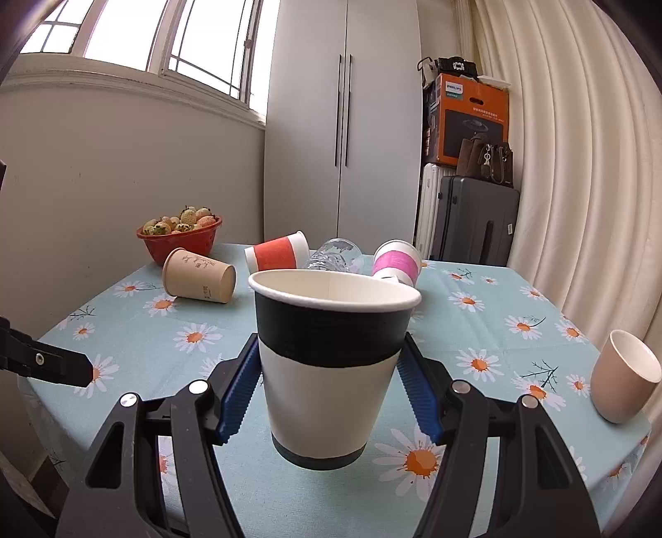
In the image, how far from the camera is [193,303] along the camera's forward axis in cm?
31.2

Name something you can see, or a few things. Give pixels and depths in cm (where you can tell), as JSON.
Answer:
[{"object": "beige cup", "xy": [623, 382]}, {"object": "black-and-white paper cup", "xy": [331, 364], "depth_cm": 8.1}]

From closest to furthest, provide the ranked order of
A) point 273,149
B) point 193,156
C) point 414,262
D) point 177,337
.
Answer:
point 177,337, point 414,262, point 193,156, point 273,149

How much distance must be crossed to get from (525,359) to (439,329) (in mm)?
119

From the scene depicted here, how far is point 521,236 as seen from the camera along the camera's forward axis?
36.86 inches

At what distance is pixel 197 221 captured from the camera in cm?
46.9

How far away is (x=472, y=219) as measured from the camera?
1013 millimetres

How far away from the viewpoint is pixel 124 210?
22.35 inches

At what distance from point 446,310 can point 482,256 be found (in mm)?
948

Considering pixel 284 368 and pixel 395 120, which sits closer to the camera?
pixel 284 368

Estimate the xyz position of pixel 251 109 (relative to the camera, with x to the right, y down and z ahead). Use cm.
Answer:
(-46.2, -100.5, 125.1)

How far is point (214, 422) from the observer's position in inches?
2.49

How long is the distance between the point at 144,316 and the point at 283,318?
0.30 meters

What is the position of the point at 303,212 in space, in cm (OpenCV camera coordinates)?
(-15.8, -40.9, 162.2)

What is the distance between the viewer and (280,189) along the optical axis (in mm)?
1581

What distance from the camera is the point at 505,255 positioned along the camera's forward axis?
1.04 m

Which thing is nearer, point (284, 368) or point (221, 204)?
point (284, 368)

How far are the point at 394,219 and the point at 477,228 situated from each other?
2.038ft
